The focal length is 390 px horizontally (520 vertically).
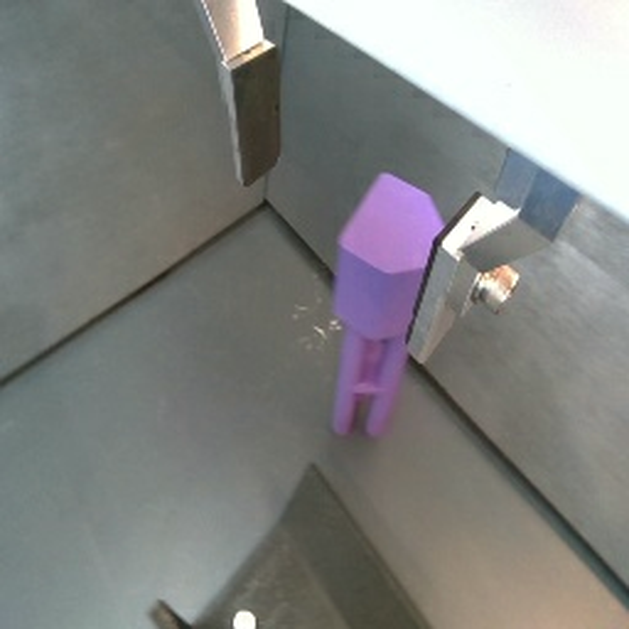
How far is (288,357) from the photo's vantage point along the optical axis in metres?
0.333

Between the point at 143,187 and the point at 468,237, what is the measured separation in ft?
1.042

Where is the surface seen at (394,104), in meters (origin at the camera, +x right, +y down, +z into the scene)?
(0.079, -0.144, 0.345)

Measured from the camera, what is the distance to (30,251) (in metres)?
0.307

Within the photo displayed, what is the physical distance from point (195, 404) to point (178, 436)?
0.023 meters

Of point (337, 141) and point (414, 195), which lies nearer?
point (414, 195)

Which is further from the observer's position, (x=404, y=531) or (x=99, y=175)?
(x=99, y=175)

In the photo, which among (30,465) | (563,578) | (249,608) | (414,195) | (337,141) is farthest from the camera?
(337,141)

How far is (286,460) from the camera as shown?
11.38 inches

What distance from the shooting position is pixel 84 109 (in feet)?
1.058

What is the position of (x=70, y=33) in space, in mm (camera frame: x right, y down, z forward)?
(-196, -177, 315)

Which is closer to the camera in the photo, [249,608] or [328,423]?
[249,608]

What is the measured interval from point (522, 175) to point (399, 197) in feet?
0.366

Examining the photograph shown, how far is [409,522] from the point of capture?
10.70 inches

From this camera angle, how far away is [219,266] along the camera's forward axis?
378mm

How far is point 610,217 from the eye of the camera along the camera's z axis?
26.4 centimetres

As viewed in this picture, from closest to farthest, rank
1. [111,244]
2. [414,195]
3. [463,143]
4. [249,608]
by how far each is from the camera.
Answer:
[414,195], [249,608], [463,143], [111,244]

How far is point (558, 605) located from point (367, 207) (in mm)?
234

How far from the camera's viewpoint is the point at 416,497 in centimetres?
28.0

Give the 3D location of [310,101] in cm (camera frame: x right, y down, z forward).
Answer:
(0.4, -16.5, 39.0)

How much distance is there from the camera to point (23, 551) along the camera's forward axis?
25.2 centimetres

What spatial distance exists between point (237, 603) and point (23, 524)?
0.154m

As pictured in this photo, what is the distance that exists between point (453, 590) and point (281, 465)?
13.2 cm
